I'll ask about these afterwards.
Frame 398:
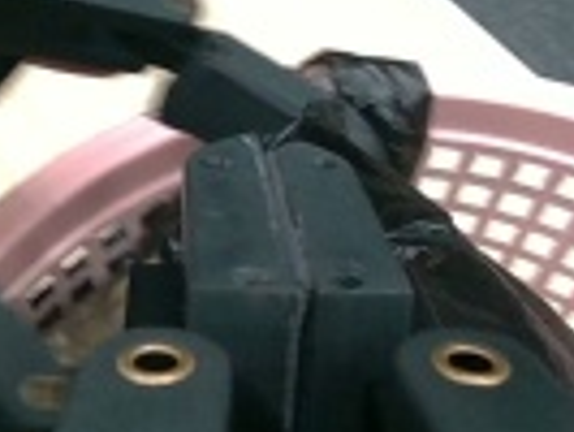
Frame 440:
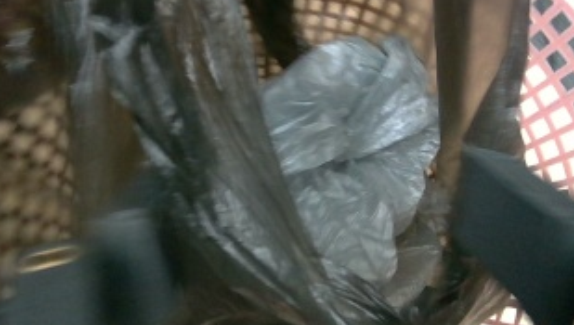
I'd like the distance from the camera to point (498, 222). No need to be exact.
Approximately 8 cm
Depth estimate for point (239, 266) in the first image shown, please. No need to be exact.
Approximately 8 cm
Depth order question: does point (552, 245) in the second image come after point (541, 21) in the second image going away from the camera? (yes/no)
No
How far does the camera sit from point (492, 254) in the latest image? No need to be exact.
Approximately 8 cm
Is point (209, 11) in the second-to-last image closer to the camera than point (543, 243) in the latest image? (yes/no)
No
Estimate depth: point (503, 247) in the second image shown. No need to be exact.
Approximately 8 cm
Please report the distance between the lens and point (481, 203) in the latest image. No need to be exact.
Approximately 8 cm
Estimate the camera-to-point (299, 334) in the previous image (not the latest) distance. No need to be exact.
Approximately 8 cm
